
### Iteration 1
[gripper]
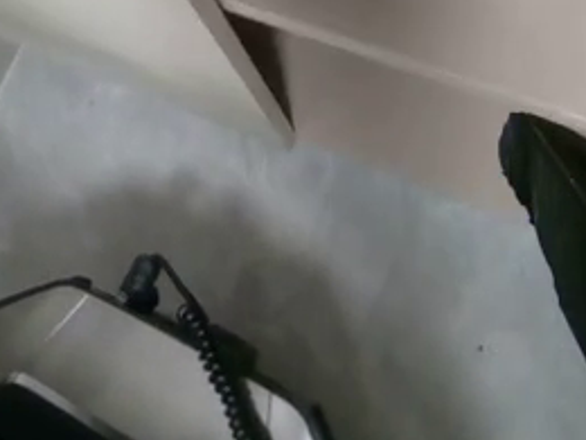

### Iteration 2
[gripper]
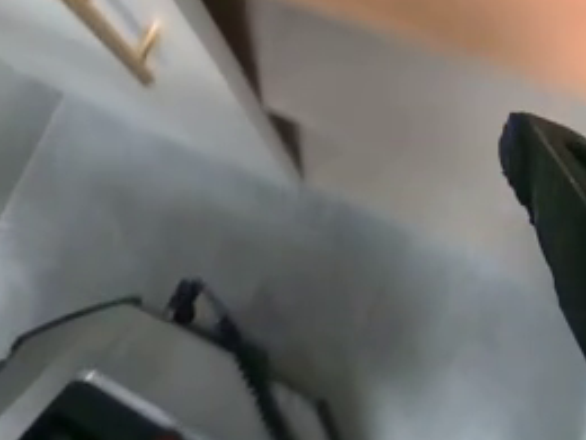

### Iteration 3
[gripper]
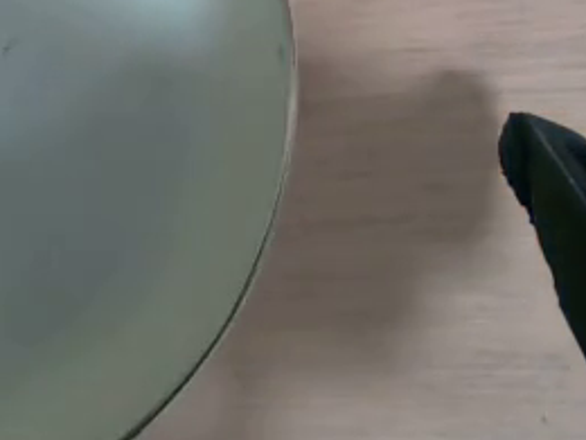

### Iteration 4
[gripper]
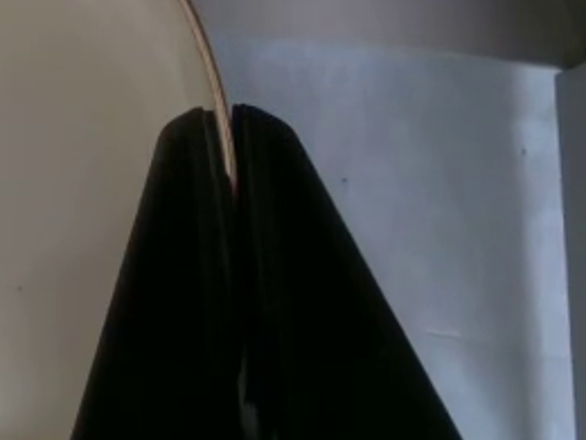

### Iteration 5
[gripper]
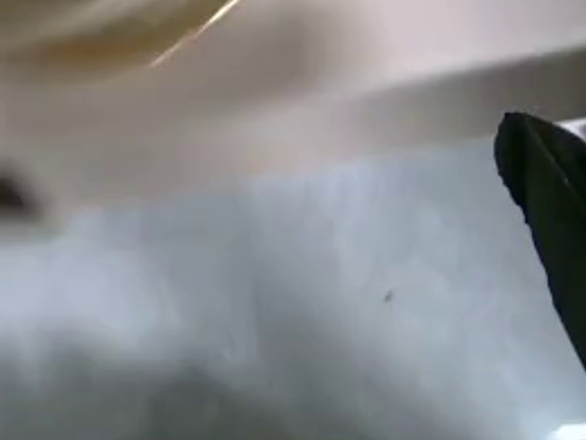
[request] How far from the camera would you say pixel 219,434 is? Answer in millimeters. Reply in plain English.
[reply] From where the picture was taken, pixel 219,434 is about 681 mm away.
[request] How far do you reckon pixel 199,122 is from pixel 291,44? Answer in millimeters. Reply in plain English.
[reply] Going straight from pixel 199,122 to pixel 291,44 covers 41 mm.
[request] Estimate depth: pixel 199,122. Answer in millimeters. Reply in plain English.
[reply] From where the picture was taken, pixel 199,122 is about 248 mm away.
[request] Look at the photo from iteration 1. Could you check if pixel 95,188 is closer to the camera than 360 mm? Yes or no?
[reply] No.
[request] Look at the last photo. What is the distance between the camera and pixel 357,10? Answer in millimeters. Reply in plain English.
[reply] Along the camera's viewing axis, pixel 357,10 is 241 mm out.
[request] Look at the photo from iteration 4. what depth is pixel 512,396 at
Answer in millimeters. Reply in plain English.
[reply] Pixel 512,396 is at a depth of 759 mm.
